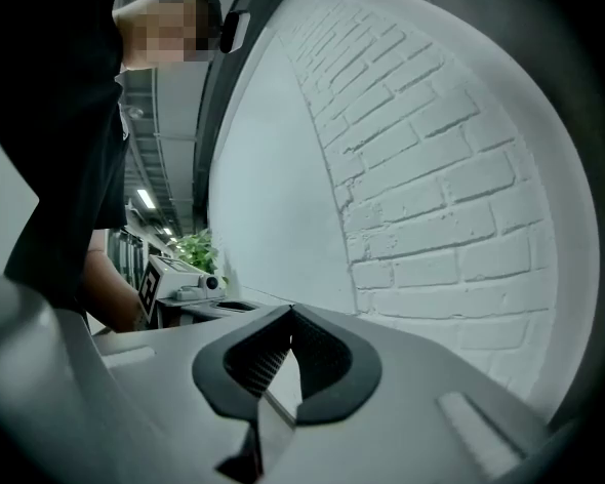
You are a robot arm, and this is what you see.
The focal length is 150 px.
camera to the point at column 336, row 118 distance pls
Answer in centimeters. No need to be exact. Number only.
31

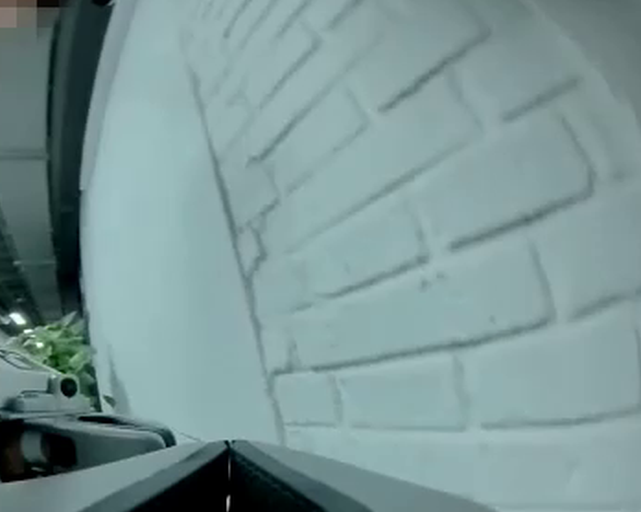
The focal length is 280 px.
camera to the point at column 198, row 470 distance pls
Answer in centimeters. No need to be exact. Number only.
6

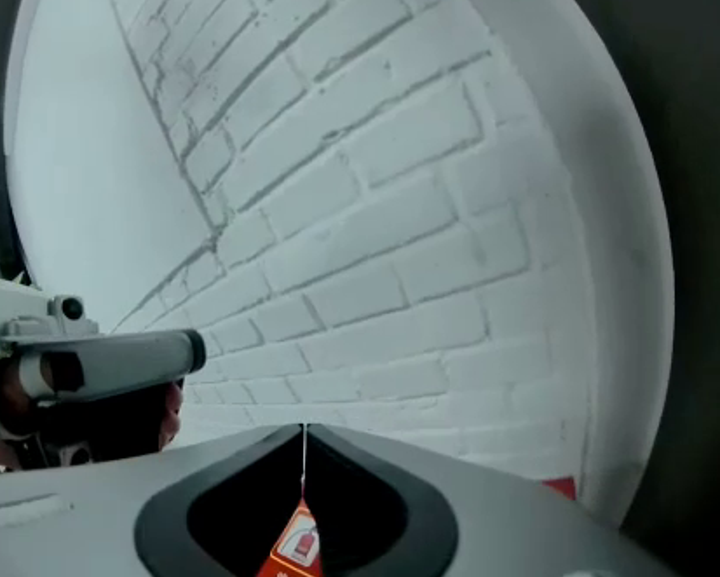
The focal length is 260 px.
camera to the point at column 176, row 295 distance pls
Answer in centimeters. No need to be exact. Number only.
38

